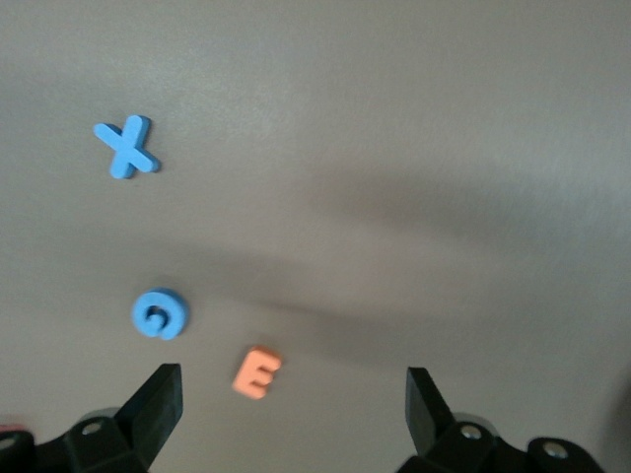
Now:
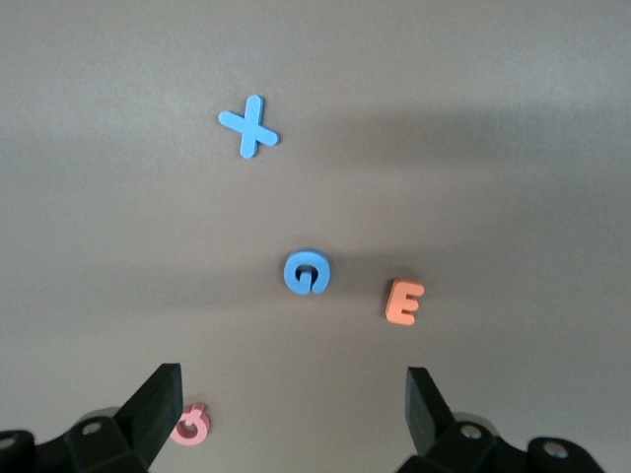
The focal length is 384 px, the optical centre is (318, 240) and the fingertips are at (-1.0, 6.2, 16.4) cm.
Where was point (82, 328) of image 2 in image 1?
out of view
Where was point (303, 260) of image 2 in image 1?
[156, 301]
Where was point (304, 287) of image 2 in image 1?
[152, 329]
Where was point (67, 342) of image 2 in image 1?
out of view
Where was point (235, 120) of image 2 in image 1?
[111, 136]
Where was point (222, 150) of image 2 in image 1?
[90, 163]
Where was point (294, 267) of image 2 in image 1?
[145, 306]
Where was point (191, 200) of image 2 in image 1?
[47, 207]
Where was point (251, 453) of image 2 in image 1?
out of view
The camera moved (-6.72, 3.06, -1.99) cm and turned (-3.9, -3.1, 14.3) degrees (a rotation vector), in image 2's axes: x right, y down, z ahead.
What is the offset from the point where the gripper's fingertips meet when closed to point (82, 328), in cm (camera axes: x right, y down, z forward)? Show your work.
Same point in image 1: out of view, so can't triangulate
Depth by eye ≈ 28.8 cm
Right of the camera ≈ -18.0 cm
Down from the camera ≈ 6.7 cm
From the fingertips = (right, down, depth) − fingertips = (-18.0, 6.7, 28.8) − (-1.0, 6.2, 16.4) = (-17.0, 0.5, 12.4) cm
Between the fingers? no
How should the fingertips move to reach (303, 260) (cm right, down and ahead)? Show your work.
Same point in image 1: (156, 301)
Lens distortion: small
Corrected for the turn = (156, 301) rotated by (3.9, 3.1, -14.3) degrees = (198, 308)
Shift in x = 198 − 303 = -105 px
Pixels from centre = 198 − 318 = -120 px
Depth = (focal length × move right − pixels from centre × move ahead) ÷ shift = (384 × (-6.72) − (-120) × (-1.99)) ÷ (-105) = (-2580.48 − 238.8) ÷ (-105) = -2819.28 ÷ (-105) = 26.9 cm
Right of the camera = (x − centre x) × depth ÷ focal length = (303 − 318) × 26.9 ÷ 384 = -1.1 cm
Down from the camera = (y − centre y) × depth ÷ focal length = (260 − 240) × 26.9 ÷ 384 = 1.4 cm
From the fingertips = (right, down, depth) − fingertips = (-1.1, 1.4, 26.9) − (-1.0, 6.2, 16.4) = (-0.1, -4.8, 10.5) cm
Between the fingers? no
